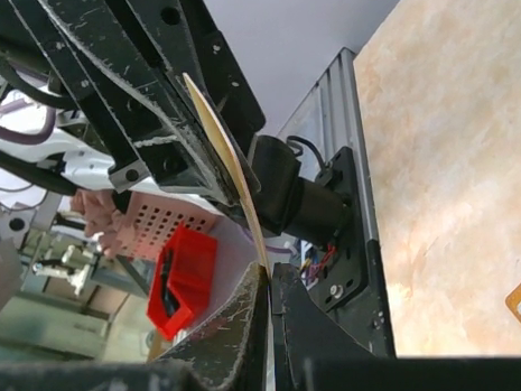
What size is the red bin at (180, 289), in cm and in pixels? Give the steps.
Physical size: about 19.6 cm
Edges: (169, 340), (194, 231)
Size in the image = sqrt((194 - 169)^2 + (340 - 231)^2) = 112 px
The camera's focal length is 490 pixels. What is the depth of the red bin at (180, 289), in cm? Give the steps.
Depth = focal length * physical size / size in the image = 490 * 19.6 / 112 = 85.8 cm
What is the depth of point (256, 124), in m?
0.230
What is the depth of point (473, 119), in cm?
40.5
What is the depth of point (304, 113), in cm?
76.6
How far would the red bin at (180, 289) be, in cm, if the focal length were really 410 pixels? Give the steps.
Depth = focal length * physical size / size in the image = 410 * 19.6 / 112 = 71.8 cm
